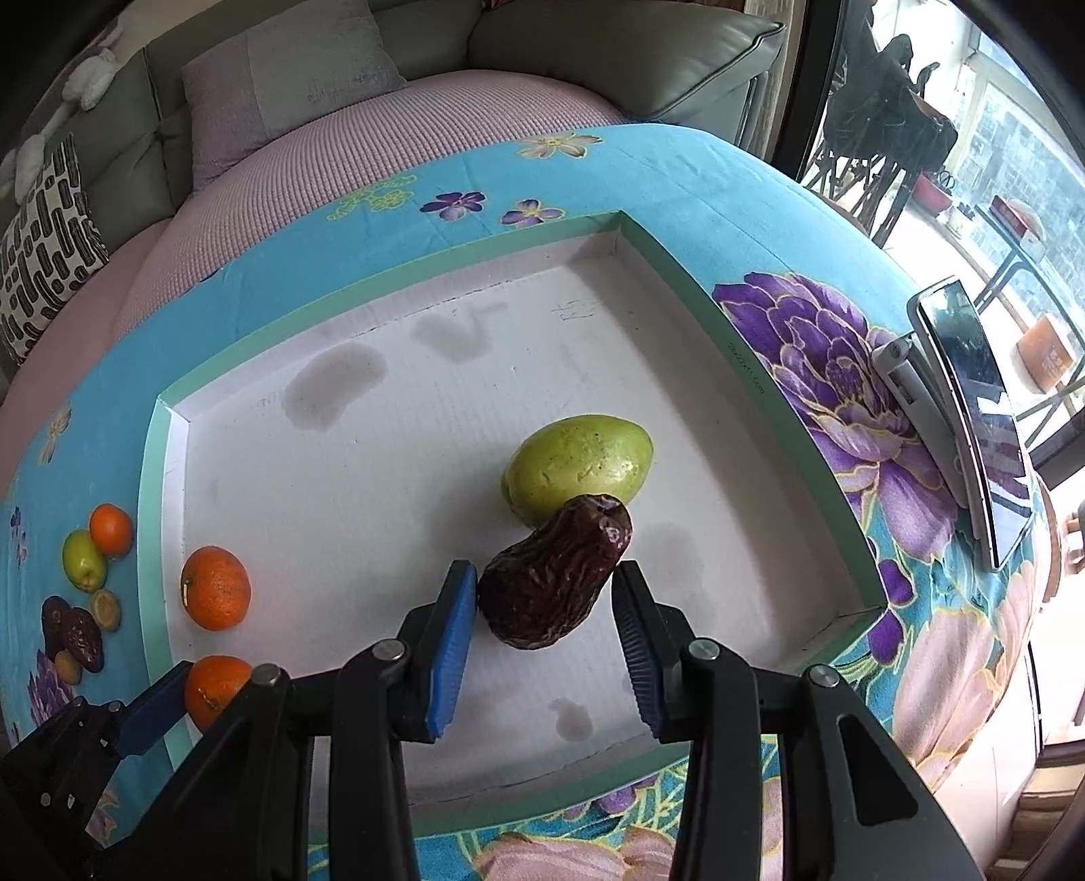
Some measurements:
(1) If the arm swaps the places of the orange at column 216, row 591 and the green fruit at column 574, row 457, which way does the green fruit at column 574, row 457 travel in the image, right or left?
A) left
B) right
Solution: A
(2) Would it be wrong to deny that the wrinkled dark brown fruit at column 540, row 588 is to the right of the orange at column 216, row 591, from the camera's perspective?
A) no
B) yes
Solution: B
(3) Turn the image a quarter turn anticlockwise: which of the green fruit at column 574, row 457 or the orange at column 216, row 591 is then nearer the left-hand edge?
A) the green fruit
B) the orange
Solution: A
